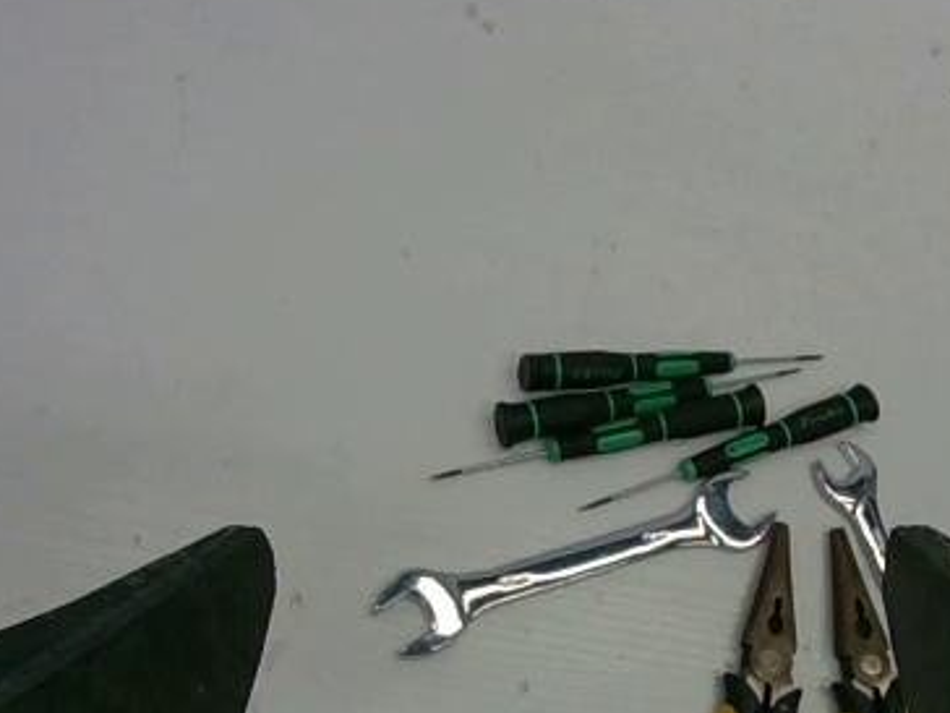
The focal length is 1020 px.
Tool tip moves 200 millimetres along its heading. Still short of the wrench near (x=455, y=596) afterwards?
no
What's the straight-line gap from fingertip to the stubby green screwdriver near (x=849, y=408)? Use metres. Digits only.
0.328
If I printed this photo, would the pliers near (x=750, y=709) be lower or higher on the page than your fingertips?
lower
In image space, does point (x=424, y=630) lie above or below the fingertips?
below
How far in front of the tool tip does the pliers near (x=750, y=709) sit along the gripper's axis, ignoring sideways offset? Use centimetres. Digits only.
8.9
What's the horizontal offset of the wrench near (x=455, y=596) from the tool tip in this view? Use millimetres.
55 to the left
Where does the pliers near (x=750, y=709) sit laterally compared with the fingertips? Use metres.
0.060 to the right
